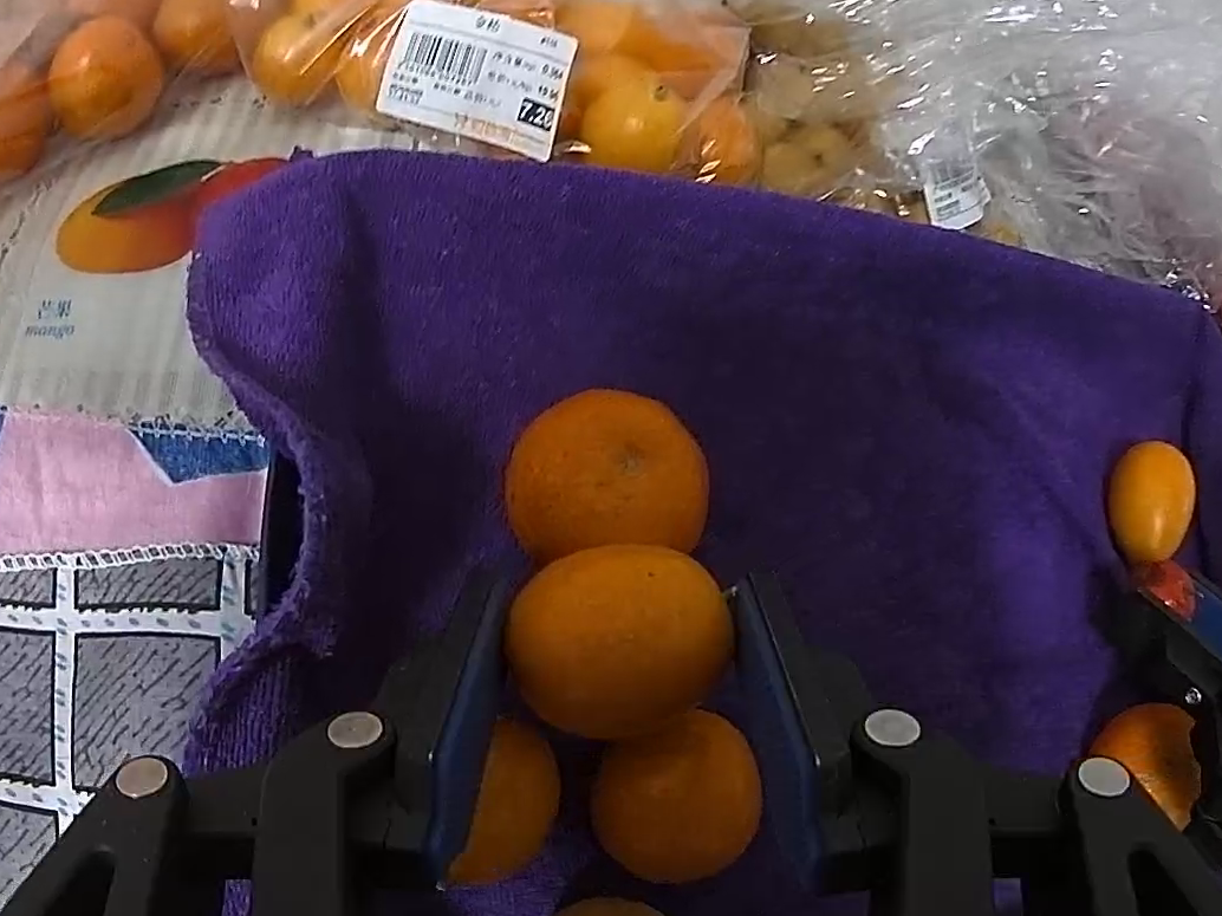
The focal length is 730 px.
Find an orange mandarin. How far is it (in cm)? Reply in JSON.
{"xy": [618, 651], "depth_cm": 10.1}
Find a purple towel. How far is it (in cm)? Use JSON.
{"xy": [870, 344], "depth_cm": 20.2}
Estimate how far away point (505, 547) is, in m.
0.15
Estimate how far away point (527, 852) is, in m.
0.11
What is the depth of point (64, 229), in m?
0.16
